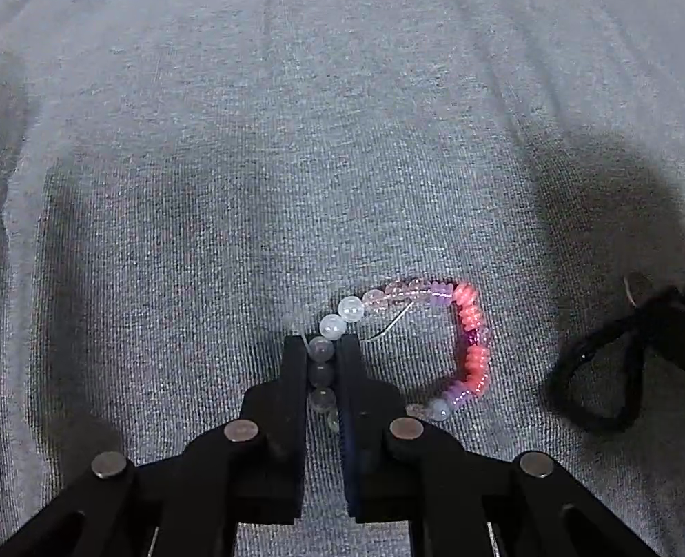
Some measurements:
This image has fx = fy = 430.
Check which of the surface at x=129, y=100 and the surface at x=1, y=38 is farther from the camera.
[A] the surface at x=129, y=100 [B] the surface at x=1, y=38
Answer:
B
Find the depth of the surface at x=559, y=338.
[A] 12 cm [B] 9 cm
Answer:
A
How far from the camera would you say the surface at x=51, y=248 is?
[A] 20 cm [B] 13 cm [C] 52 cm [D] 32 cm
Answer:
B
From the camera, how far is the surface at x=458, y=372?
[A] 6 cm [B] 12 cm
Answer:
B
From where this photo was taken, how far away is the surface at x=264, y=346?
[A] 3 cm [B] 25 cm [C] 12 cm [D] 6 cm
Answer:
C
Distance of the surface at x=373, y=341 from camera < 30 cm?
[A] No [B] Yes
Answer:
B
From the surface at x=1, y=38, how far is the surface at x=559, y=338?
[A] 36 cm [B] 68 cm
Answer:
A
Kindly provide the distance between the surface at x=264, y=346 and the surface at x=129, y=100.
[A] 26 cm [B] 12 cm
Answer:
B
